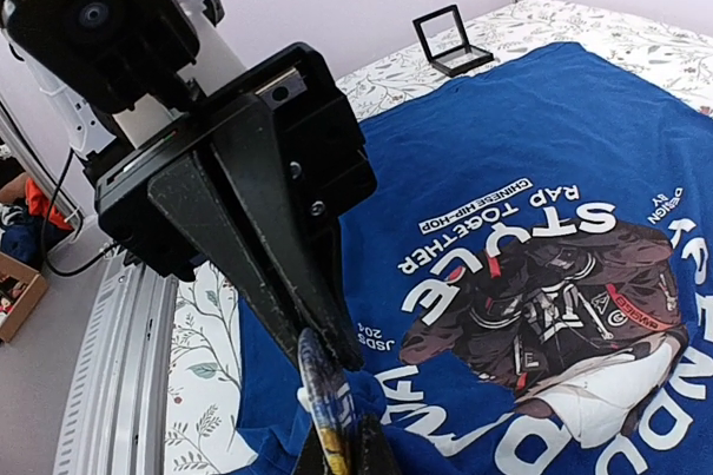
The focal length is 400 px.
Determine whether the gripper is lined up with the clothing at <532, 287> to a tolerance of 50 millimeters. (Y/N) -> N.
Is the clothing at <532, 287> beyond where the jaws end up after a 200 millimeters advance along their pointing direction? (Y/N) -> N.
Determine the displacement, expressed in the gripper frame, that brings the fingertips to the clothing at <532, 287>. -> Right by 113 millimeters / down by 41 millimeters / forward by 120 millimeters.
